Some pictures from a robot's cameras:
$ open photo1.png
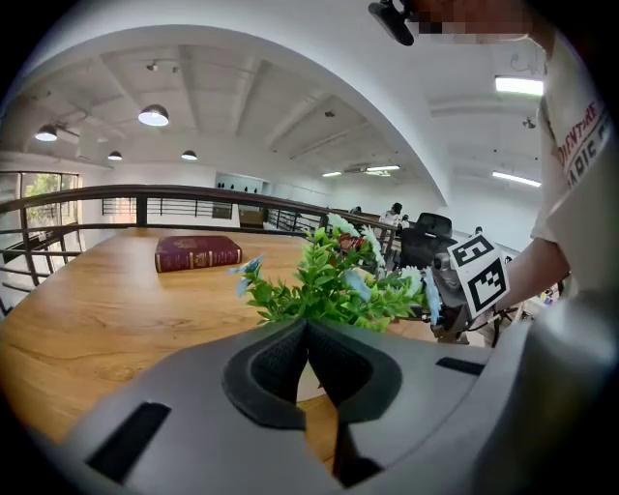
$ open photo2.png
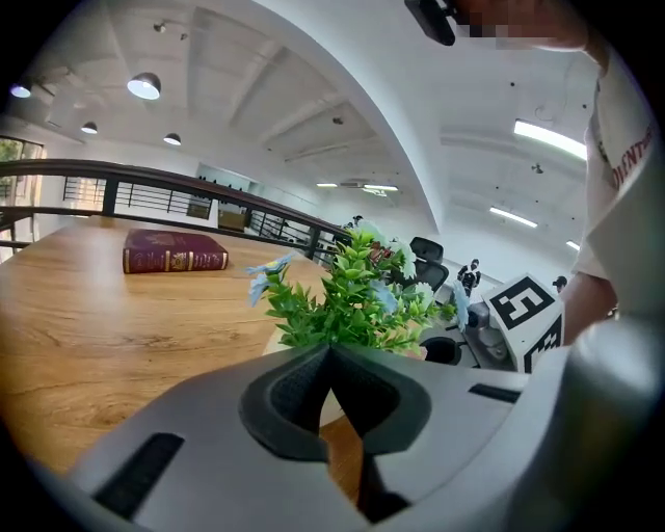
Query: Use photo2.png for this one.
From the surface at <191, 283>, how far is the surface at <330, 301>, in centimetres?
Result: My estimate is 27.2cm.
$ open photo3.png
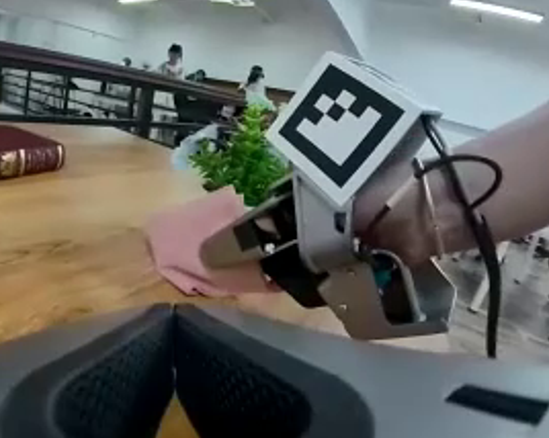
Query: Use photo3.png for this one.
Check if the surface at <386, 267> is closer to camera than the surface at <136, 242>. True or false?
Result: True
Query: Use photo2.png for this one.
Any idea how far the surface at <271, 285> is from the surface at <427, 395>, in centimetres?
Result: About 10.8cm apart.
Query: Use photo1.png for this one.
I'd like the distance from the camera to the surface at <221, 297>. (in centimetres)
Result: Roughly 24.4cm.
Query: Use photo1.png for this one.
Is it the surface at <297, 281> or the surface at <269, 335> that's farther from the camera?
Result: I think the surface at <297, 281>.
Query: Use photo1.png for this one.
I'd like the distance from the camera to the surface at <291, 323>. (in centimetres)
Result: Roughly 9.3cm.
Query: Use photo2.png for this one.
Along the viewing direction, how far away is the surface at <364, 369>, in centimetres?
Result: Somewhere near 7.0cm.
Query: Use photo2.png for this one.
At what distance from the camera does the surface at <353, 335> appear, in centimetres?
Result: Its depth is about 12.4cm.
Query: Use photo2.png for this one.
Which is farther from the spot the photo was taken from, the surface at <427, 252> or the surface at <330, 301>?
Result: The surface at <427, 252>, by depth.
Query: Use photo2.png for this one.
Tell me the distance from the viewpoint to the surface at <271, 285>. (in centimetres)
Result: It's roughly 10.7cm from the lens.
